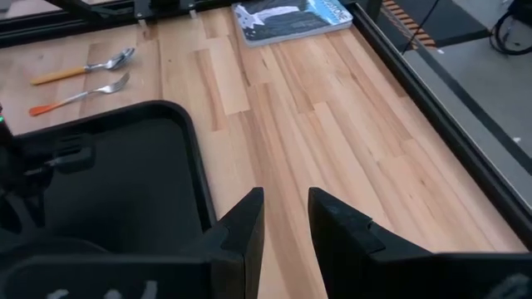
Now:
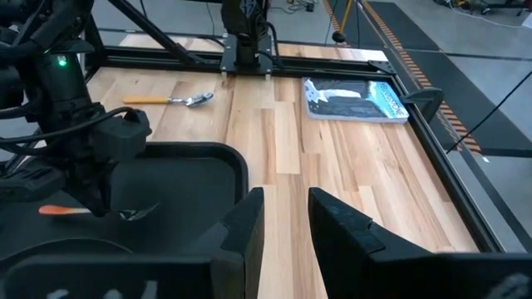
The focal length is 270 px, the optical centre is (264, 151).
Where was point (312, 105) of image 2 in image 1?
[247, 32]
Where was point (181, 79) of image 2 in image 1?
[94, 41]
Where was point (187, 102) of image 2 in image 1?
[108, 65]
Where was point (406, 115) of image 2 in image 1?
[350, 17]
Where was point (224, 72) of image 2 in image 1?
[141, 20]
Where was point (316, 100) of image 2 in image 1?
[251, 26]
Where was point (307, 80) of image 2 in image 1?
[238, 6]
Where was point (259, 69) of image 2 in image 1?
[180, 6]
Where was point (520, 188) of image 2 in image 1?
[474, 70]
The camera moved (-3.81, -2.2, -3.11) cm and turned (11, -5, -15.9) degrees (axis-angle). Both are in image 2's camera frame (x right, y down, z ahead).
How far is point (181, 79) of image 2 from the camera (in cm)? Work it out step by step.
Same point in image 1: (94, 41)
Lens distortion: small
Corrected for the turn = (94, 41) rotated by (-11, 5, 15.9) degrees = (160, 67)
Parallax in x = 160 - 181 = -21 px
Pixels from centre = 160 - 264 = -104 px
Depth = (focal length * move right - pixels from centre * move ahead) / parallax = (270 * (-3.81) - (-104) * (-3.11)) / (-21) = (-1028.7 - 323.44) / (-21) = -1352.14 / (-21) = 64.4 cm
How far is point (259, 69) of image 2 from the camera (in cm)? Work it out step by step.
Same point in image 1: (180, 6)
Lens distortion: small
Corrected for the turn = (180, 6) rotated by (-11, 5, 15.9) degrees = (242, 56)
Parallax in x = 242 - 259 = -17 px
Pixels from centre = 242 - 264 = -22 px
Depth = (focal length * move right - pixels from centre * move ahead) / parallax = (270 * (-3.81) - (-22) * (-3.11)) / (-17) = (-1028.7 - 68.42) / (-17) = -1097.12 / (-17) = 64.5 cm
